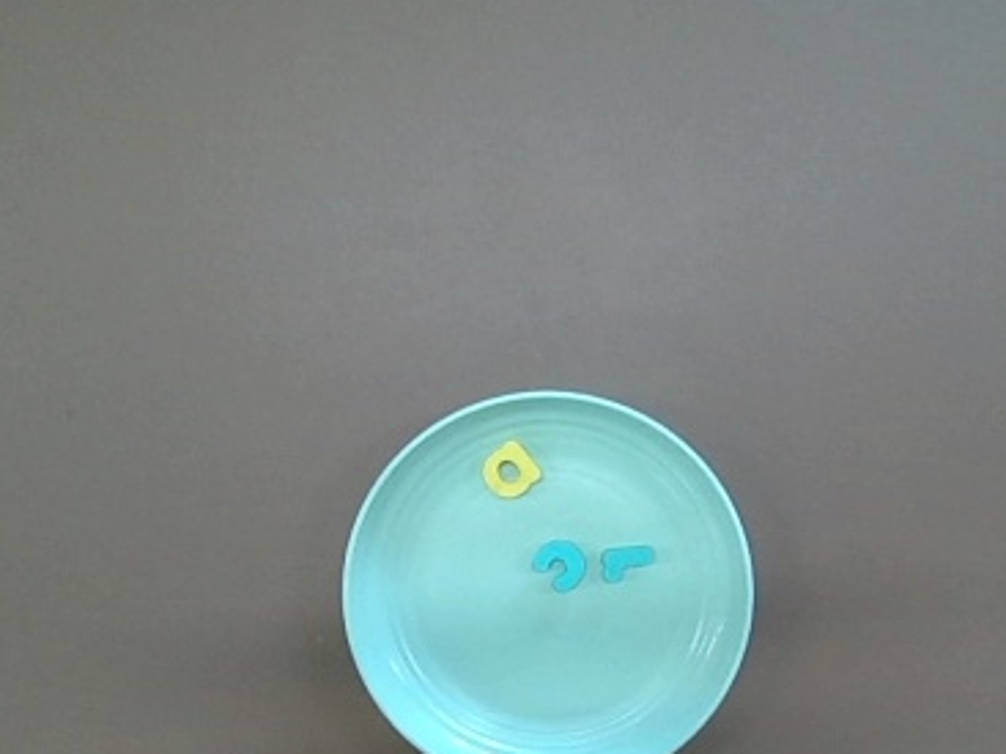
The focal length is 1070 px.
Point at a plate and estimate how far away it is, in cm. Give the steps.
Location: (549, 590)
Endpoints: (344, 593), (752, 593)
Size in pixels = 752 - 344 = 408 px
Actual size ≈ 19.6 cm
Depth = focal length × actual size / size in pixels = 1070 × 19.6 / 408 = 51.4 cm
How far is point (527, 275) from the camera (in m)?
0.517
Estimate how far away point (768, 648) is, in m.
0.541
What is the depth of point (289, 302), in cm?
51.7
